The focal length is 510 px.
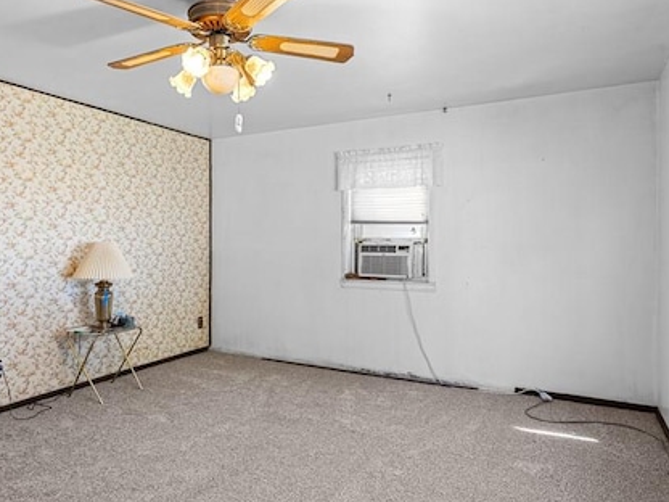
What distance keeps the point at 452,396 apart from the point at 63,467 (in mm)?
2773

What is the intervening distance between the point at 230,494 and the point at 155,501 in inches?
13.5

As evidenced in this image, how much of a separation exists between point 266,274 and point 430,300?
164cm

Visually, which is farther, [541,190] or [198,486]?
[541,190]

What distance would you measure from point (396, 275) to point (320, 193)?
1.05 m

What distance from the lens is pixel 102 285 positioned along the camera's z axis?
3727 mm

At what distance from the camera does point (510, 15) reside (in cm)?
269

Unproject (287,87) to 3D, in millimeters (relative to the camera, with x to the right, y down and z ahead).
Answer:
(-353, -1161, 3708)

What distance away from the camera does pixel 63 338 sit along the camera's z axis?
3.71 m

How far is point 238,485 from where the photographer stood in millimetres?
2382

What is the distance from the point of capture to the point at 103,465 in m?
2.50

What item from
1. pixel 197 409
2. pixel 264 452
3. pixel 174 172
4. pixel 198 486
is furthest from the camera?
pixel 174 172

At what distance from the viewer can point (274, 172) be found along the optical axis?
5111 mm

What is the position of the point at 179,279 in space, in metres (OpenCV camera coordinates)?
(-1.55, 0.28, 4.93)

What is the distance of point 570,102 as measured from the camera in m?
4.08

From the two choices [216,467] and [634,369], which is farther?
[634,369]

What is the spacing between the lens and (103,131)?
4077 millimetres

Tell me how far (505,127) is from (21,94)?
142 inches

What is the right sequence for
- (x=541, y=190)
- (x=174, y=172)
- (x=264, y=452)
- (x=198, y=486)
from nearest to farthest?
(x=198, y=486), (x=264, y=452), (x=541, y=190), (x=174, y=172)

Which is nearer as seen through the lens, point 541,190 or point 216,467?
point 216,467

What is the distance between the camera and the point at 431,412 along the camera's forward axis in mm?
3608

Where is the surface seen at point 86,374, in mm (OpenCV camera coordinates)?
(-2013, 997, 3898)

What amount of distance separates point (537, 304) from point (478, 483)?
1941 mm
